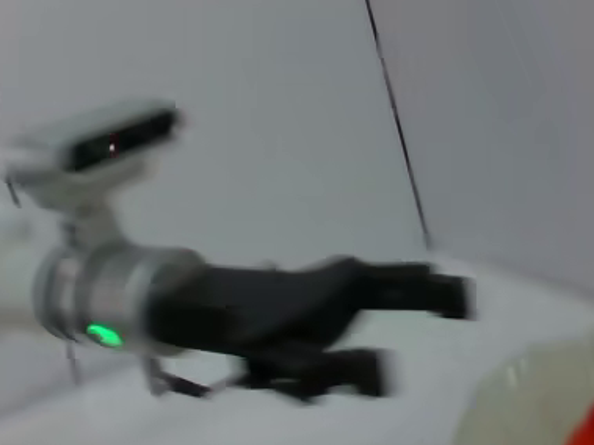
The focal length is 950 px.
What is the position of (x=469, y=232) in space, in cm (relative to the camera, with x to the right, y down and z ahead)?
(17.4, 1.0, 96.2)

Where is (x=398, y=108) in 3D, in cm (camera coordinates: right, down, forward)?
(10.7, -12.0, 99.7)

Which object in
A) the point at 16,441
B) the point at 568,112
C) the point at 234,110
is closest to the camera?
the point at 568,112

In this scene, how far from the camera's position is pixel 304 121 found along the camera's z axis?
0.97 m

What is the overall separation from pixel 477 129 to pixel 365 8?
193 millimetres

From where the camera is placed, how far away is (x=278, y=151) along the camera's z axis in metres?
0.97

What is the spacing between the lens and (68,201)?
51.2cm

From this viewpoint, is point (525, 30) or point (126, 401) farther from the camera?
point (126, 401)

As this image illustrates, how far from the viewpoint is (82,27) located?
87.5cm

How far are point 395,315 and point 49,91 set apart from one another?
0.39m

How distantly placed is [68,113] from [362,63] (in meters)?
0.31

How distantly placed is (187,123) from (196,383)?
26.0cm

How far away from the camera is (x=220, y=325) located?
46.3cm

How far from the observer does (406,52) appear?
941 millimetres

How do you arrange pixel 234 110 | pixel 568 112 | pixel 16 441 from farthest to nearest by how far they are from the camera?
pixel 234 110 > pixel 16 441 > pixel 568 112

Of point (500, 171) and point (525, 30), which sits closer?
point (525, 30)

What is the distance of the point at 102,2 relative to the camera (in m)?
0.88

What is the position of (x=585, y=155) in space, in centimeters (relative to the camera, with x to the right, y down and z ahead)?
(22.8, -5.3, 75.4)

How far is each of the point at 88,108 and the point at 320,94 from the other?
9.31 inches

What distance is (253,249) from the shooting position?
38.55 inches

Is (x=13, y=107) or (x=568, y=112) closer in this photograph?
(x=568, y=112)

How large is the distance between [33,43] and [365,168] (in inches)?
14.22

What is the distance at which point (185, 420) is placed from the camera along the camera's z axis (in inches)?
31.24
